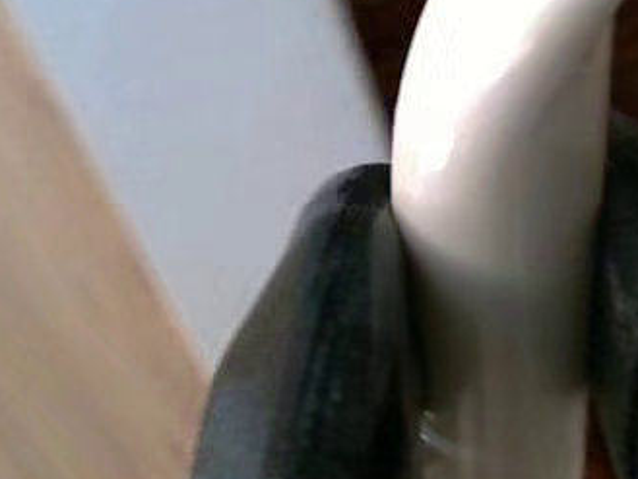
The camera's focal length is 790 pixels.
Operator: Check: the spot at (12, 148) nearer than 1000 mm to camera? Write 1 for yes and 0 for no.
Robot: 1
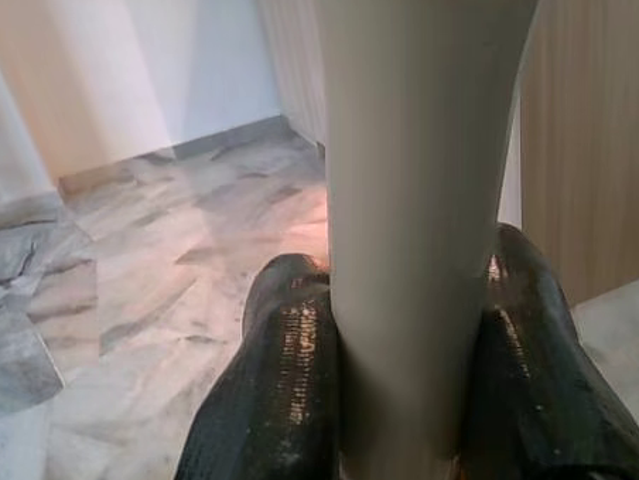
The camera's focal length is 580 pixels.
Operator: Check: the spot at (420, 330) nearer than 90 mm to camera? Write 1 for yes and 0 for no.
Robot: 1
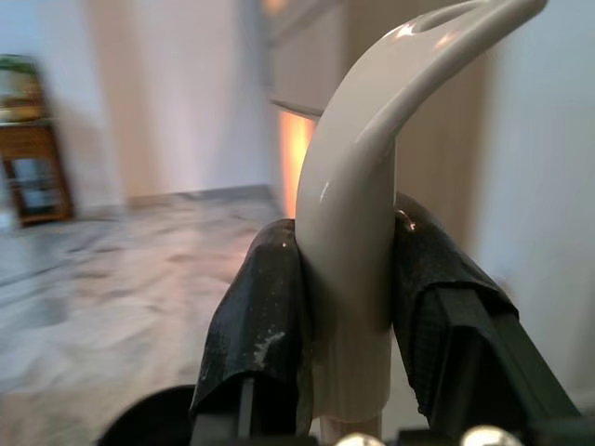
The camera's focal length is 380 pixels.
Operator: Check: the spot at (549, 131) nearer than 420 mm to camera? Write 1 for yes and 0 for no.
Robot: 0
